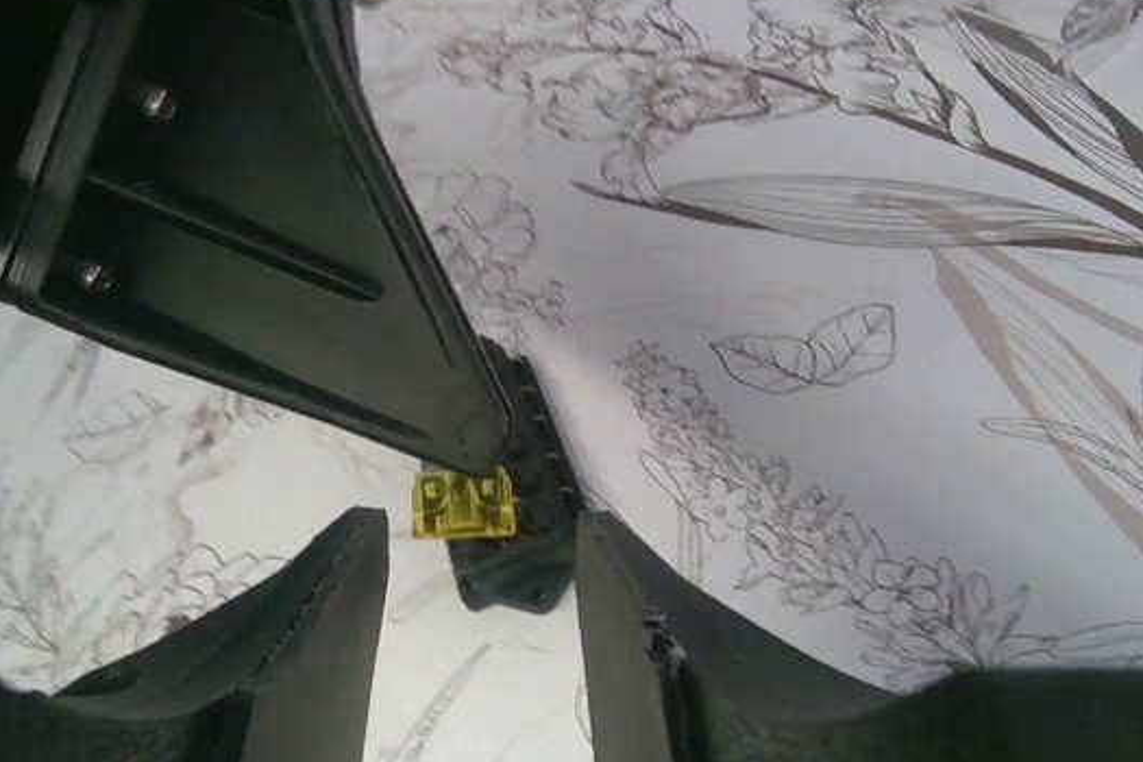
Could you tell me how long the thin yellow fuse is in the real world (cm)? Leave out the unit.
1.9
I'm about to grab the thin yellow fuse. How wide is it (cm)? Leave out the unit.
1.2
distance from camera to the thin yellow fuse (cm)? Leave out the unit.
15.9
